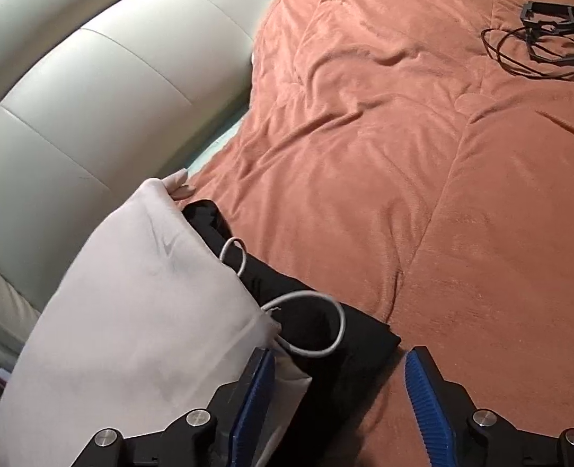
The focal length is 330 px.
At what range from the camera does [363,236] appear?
0.868 feet

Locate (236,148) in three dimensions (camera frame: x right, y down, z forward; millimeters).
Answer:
(-86, -141, 530)

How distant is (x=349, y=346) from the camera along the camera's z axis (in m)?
0.19

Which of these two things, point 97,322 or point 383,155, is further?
point 383,155

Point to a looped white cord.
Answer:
(317,326)

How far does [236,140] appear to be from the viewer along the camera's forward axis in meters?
0.56

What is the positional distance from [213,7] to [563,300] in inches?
31.04

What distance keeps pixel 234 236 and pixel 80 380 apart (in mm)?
227

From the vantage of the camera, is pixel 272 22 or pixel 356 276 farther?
pixel 272 22

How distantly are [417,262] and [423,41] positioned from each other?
0.37 metres

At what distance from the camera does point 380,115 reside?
383 mm

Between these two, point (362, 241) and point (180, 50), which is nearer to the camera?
point (362, 241)

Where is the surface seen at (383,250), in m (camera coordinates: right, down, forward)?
(0.074, 0.013, 0.244)

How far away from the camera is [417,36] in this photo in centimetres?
40.1

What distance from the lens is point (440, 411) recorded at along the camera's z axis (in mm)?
71

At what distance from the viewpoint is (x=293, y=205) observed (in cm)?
34.0

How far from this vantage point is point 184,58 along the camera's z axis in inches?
22.63

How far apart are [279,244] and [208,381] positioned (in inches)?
7.90
